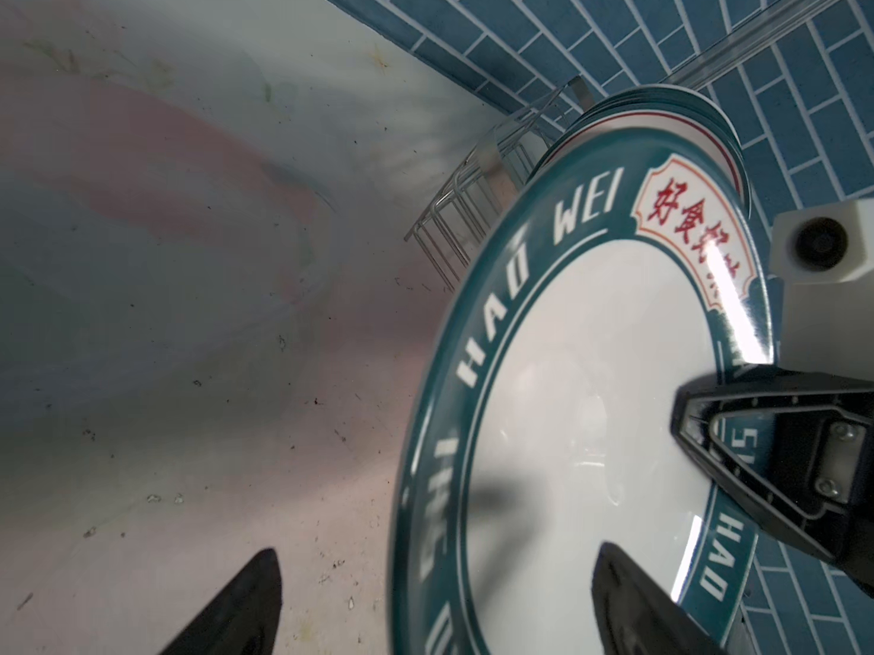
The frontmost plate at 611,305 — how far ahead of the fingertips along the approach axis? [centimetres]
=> 5.4 cm.
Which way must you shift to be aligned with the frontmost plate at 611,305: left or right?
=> Right.
